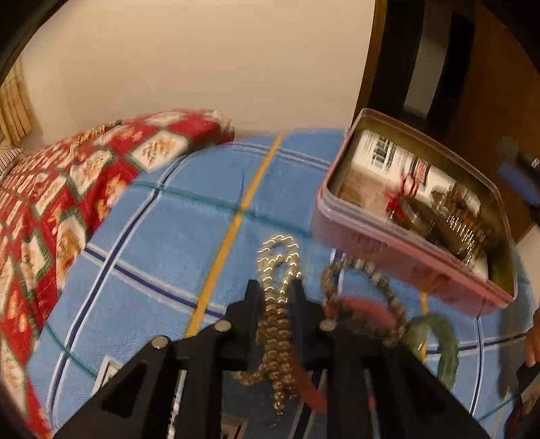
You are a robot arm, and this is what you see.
What distance separates pixel (212, 228) from the camera? Answer: 146 mm
What distance separates pixel (320, 313) from the camera? Answer: 88 mm
What distance separates pixel (414, 180) from the camera? Answer: 188 mm
What distance separates pixel (343, 112) from the camera? Answer: 1016 mm
What distance separates pixel (361, 347) from the camera? Answer: 63 mm
What distance separates pixel (222, 136) from the camera? Answer: 367 mm
From this vantage point, how far off is pixel (200, 163)? Answer: 180 mm
Please estimate how far pixel (361, 347) lies from pixel (212, 228). Answer: 122 mm
